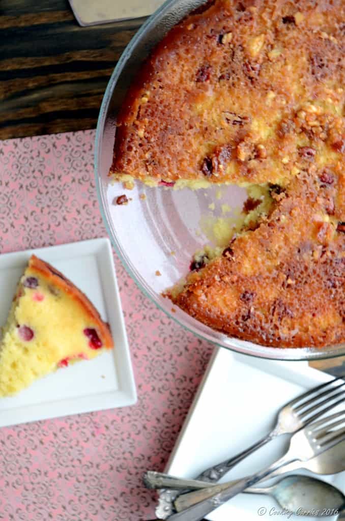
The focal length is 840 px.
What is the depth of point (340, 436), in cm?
61.1
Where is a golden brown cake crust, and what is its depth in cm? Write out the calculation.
Position in the image: (73, 294)
Endpoints: (33, 255), (113, 346)
Size in pixels = √((113 - 33)² + (346 - 255)²) = 121 px
True size ≈ 9.0 cm
Distance from the camera = focal length · true size / size in pixels = 840 · 9.0 / 121 = 62.5 cm
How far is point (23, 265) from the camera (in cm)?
62.3
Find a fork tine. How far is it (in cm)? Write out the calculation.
Position in the image: (312, 391)
Endpoints: (286, 404), (340, 376)
Size in pixels = √((340 - 286)² + (404 - 376)²) = 61 px
True size ≈ 4.4 cm
Distance from the camera = focal length · true size / size in pixels = 840 · 4.4 / 61 = 60.6 cm
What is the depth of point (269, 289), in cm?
51.7
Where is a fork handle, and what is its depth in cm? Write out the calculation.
Position in the image: (219, 488)
Endpoints: (173, 503), (297, 464)
Size in pixels = √((297 - 173)² + (503 - 464)²) = 130 px
True size ≈ 9.4 cm
Distance from the camera = focal length · true size / size in pixels = 840 · 9.4 / 130 = 60.7 cm
